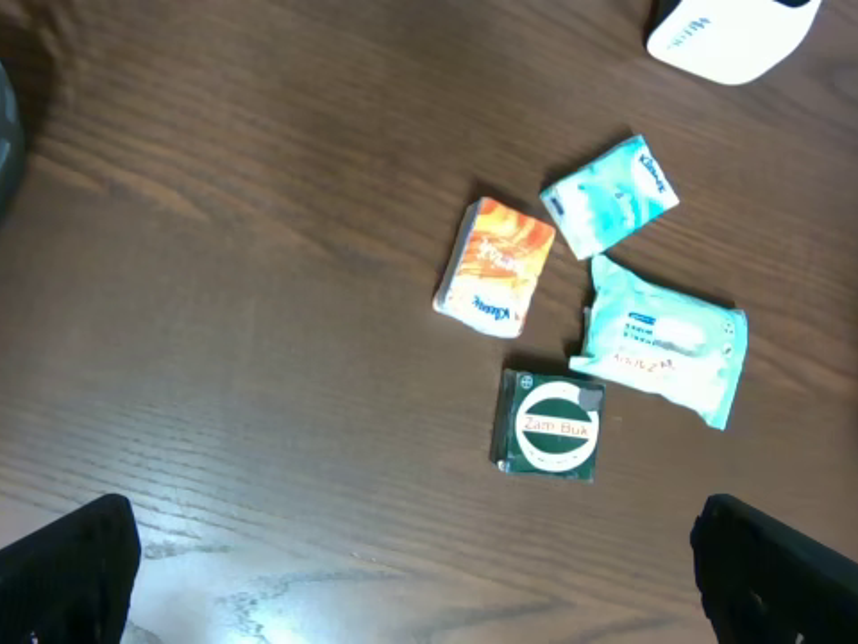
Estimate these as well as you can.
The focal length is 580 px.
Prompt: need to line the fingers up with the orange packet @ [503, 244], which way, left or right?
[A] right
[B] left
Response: [A] right

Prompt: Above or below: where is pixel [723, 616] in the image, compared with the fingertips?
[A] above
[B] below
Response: [B] below

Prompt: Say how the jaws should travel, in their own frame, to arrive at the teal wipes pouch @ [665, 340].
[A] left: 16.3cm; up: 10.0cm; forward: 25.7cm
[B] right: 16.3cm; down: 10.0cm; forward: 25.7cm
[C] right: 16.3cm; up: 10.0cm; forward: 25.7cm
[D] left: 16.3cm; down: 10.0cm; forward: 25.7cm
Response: [B] right: 16.3cm; down: 10.0cm; forward: 25.7cm

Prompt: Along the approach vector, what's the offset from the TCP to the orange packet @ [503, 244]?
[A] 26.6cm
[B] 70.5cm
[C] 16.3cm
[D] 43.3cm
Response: [A] 26.6cm

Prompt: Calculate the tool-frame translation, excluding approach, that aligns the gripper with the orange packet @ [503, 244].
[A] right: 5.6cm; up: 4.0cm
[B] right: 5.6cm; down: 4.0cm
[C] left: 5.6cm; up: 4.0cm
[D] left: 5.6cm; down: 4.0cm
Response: [B] right: 5.6cm; down: 4.0cm

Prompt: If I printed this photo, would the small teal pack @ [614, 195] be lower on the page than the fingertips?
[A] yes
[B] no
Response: [B] no

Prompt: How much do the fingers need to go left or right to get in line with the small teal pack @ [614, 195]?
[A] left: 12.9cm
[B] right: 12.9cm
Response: [B] right: 12.9cm

